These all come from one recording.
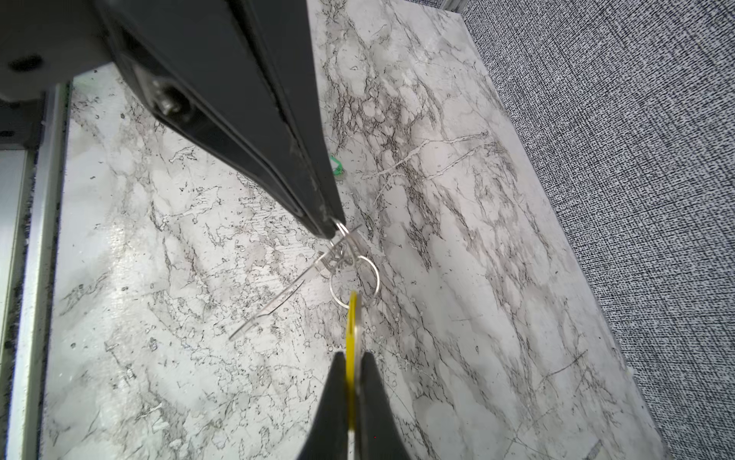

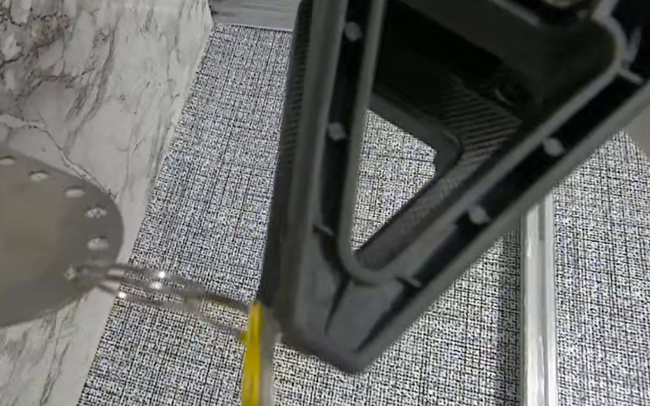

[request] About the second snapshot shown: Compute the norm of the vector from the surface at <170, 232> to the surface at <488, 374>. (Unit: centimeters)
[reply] roughly 40.7 cm
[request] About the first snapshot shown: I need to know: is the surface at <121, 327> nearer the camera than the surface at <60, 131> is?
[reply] yes
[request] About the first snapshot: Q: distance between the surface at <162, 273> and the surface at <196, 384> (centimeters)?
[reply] roughly 10.4 cm
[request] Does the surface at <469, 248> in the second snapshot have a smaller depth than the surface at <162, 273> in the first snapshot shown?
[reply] yes
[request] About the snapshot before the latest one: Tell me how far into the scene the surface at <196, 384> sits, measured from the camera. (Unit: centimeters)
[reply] roughly 23.4 cm
